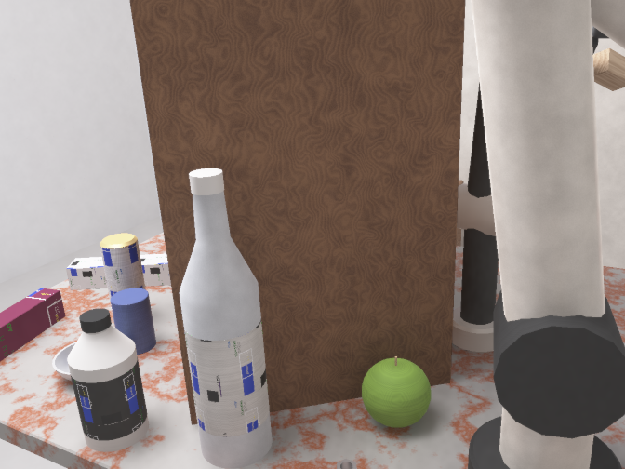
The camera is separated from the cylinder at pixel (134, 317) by 81 cm.
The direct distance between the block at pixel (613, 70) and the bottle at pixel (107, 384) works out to 91 cm.
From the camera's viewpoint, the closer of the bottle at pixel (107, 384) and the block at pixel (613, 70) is the bottle.
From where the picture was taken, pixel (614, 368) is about 46 cm away.
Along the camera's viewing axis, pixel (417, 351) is 71 cm out.
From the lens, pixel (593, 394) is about 47 cm away.
